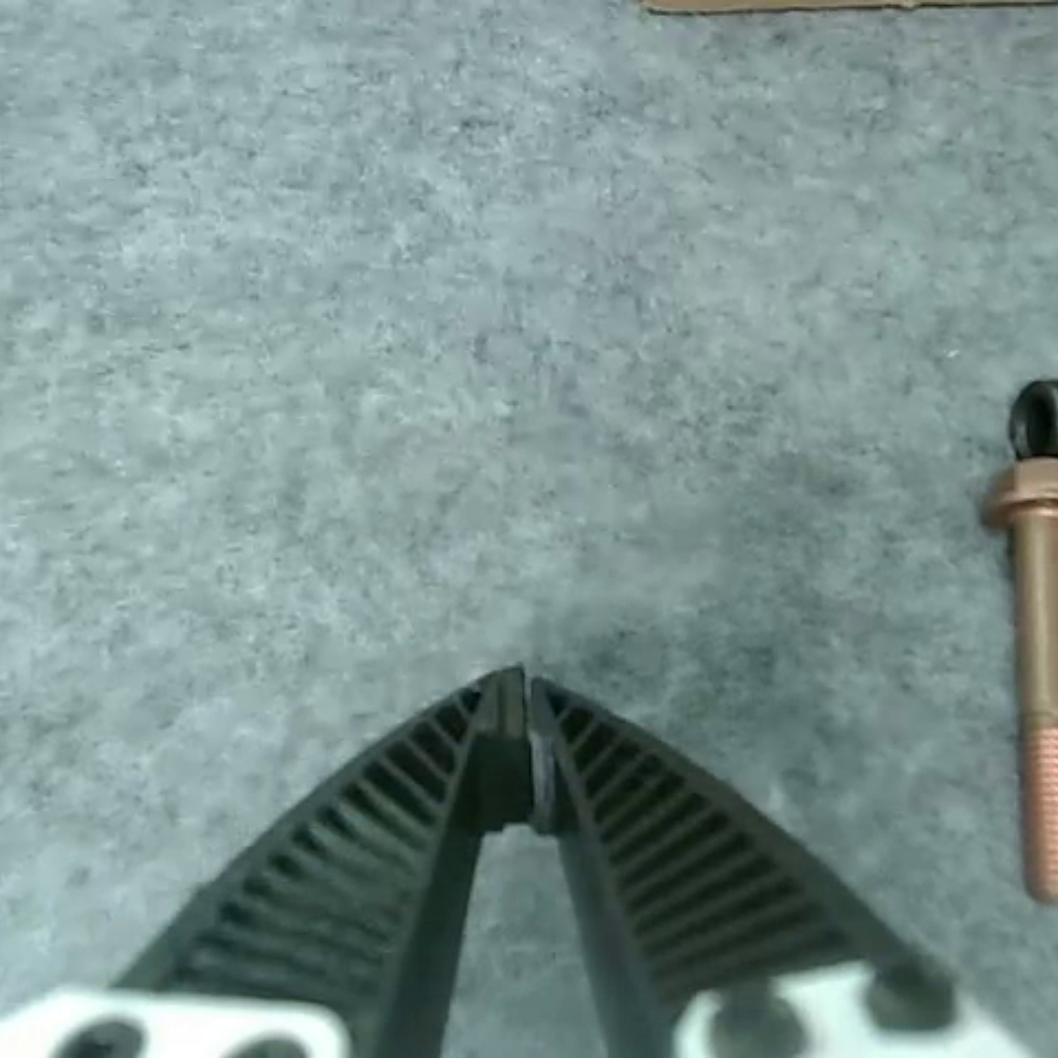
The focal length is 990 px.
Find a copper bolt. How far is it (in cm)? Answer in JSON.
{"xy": [1043, 501], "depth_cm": 17.5}
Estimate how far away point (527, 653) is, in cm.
17.2
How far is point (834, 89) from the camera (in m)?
0.234
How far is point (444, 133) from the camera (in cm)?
22.0
